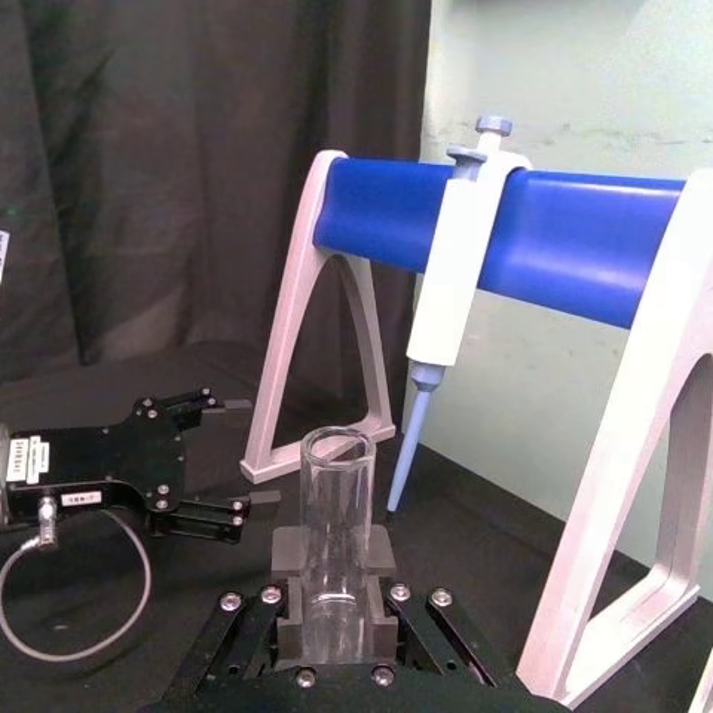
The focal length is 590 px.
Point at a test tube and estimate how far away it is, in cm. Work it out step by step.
Location: (337, 456)
Edge pixels: (305, 544), (368, 545)
Size in pixels = sqrt((368 - 305)^2 + (545 - 544)^2) = 63 px
Actual size ≈ 1.5 cm
Depth = focal length * actual size / size in pixels = 590 * 1.5 / 63 = 14.0 cm
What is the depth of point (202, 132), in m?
0.74
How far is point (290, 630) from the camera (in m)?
0.14
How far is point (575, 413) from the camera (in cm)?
77.0
